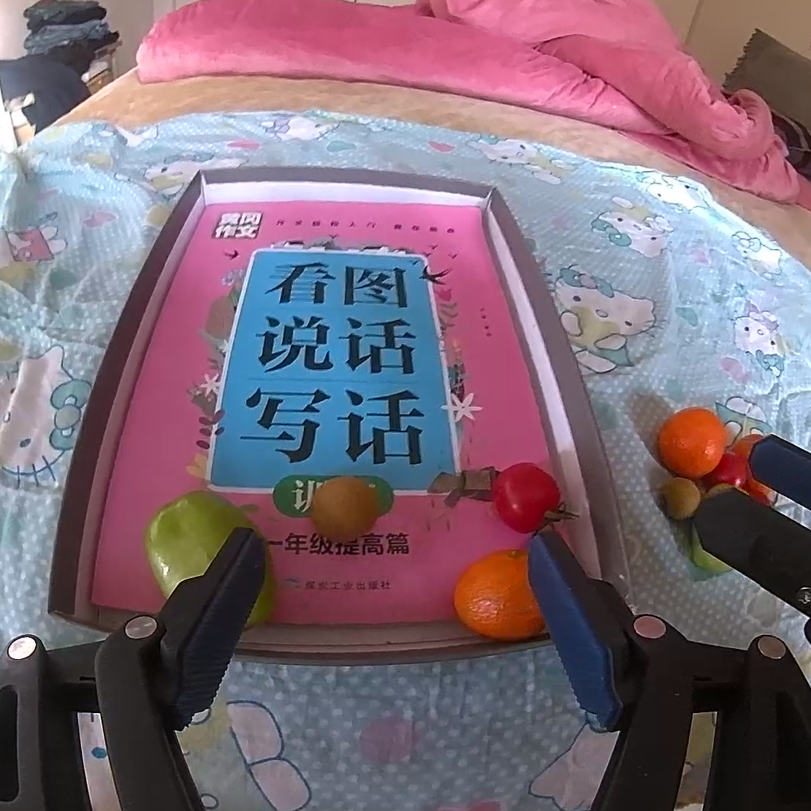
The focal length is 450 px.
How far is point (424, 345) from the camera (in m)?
0.241
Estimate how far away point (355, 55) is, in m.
0.522
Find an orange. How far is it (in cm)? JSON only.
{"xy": [494, 596], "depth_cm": 14.3}
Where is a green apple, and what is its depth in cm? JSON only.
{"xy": [184, 546], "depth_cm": 13.1}
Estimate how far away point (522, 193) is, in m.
0.382
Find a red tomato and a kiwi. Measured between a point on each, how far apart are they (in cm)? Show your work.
Red tomato: pixel (524, 497), depth ~ 17.8 cm
Kiwi: pixel (345, 506), depth ~ 16.6 cm
Difference in the image plane ~ 7.2 cm
Depth difference = 17.8 - 16.6 = 1.2 cm
Straight-line distance = sqrt(difference in the image plane**2 + depth difference**2) = sqrt(7.2**2 + 1.2**2) = 7.3 cm
